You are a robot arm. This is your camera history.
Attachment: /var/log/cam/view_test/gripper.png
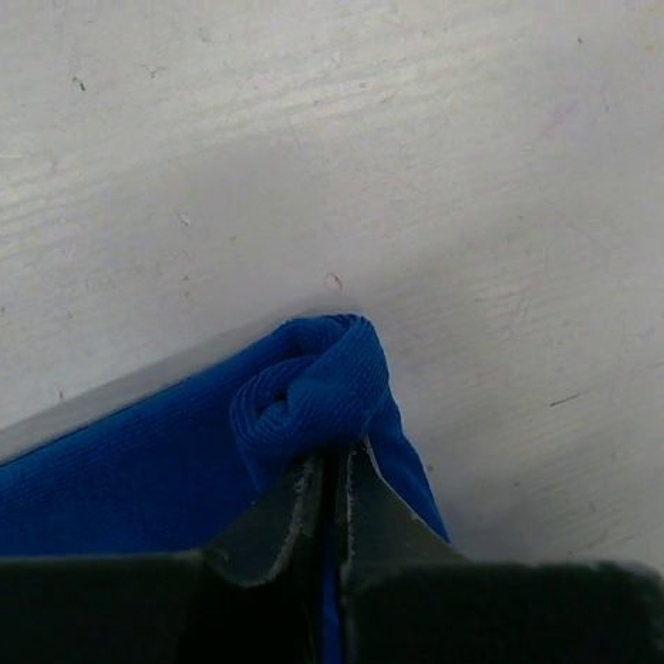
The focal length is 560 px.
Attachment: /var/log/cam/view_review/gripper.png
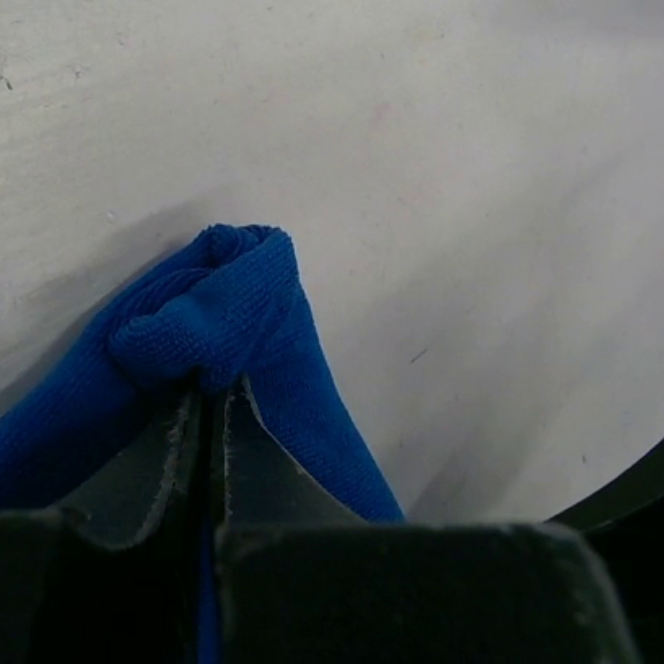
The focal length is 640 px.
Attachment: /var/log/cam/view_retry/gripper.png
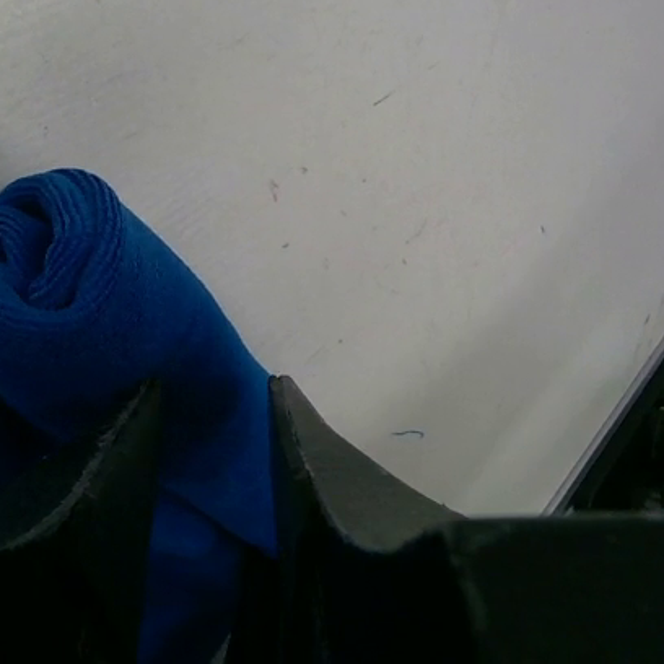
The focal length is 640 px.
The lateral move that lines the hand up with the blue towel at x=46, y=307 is 3.5 cm left.
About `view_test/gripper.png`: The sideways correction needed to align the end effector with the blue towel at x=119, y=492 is 6.0 cm left.
